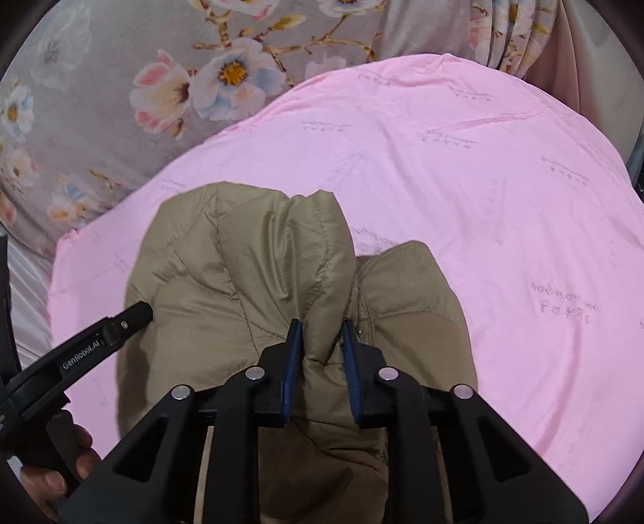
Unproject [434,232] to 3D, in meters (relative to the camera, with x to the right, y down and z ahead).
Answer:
(0.122, -0.032, 0.247)

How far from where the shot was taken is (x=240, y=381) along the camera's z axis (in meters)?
0.070

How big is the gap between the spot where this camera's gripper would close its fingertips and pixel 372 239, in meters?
0.163

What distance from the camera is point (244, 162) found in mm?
423

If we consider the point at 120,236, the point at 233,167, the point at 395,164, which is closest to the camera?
the point at 395,164

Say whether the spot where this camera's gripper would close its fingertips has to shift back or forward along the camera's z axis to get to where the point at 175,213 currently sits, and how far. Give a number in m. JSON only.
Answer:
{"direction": "forward", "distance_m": 0.042}

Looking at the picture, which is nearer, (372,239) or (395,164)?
(372,239)

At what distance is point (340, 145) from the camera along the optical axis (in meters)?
0.371

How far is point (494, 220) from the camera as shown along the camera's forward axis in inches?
9.04

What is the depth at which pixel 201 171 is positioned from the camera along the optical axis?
17.76 inches

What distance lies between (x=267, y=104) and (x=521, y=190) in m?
0.563

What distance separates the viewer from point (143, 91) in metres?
0.337

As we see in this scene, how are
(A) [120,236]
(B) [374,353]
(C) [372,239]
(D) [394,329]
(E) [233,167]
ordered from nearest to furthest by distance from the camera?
(B) [374,353], (D) [394,329], (C) [372,239], (E) [233,167], (A) [120,236]

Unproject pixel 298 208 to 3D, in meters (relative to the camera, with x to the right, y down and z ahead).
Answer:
(-0.011, -0.027, 0.123)

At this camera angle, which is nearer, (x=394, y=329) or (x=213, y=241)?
(x=394, y=329)

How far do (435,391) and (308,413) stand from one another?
55 mm

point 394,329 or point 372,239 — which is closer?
point 394,329

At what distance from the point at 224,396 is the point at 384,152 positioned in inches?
14.04

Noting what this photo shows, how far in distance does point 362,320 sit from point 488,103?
512 mm

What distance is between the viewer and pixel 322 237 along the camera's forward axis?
11.3 centimetres

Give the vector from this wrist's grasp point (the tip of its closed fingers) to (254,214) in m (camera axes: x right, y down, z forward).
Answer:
(-0.040, -0.064, 0.008)

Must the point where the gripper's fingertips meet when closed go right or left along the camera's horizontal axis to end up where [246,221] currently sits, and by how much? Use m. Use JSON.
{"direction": "left", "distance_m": 0.044}

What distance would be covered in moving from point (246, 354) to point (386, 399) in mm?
82

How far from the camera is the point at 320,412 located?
9.2cm

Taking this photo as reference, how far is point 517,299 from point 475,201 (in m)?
0.128

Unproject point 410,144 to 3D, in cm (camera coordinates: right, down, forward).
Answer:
(13.3, -17.7, 32.5)

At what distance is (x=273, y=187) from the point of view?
0.371 meters
